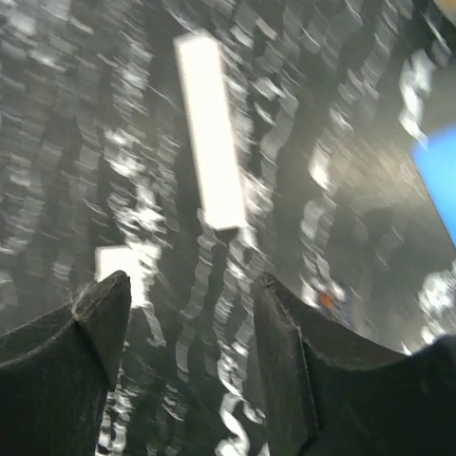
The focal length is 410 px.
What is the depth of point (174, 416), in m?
0.390
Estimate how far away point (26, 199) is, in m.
0.444
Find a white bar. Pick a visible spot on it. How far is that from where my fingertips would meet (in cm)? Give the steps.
Where the fingertips would meet: pixel (188, 281), depth ≈ 14.9 cm
White bar: pixel (197, 47), depth ≈ 32.9 cm
Ahead = object depth − fingertip depth = 32.9 − 14.9 = 18.0 cm
Right of the fingertips ≈ -0.3 cm
Down from the fingertips ≈ -16.6 cm
Straight-line distance = √(ahead² + right² + down²) = √(18.0² + (-0.3)² + (-16.6)²) = 24.5 cm
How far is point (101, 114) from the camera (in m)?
0.399
